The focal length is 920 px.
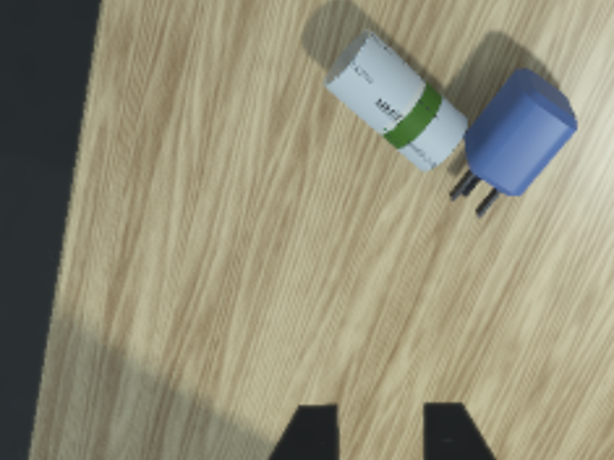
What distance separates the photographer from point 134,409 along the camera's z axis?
44.4 cm

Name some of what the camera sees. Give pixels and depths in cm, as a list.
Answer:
- battery [395,100]: 33.3 cm
- plug [516,137]: 33.0 cm

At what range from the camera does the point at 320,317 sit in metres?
0.411

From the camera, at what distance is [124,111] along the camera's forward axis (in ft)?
1.217

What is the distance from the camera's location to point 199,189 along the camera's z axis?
15.15 inches

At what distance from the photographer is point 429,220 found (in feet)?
1.259

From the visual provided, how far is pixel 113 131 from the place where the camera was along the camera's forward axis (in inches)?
14.78

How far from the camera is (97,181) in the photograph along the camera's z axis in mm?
387
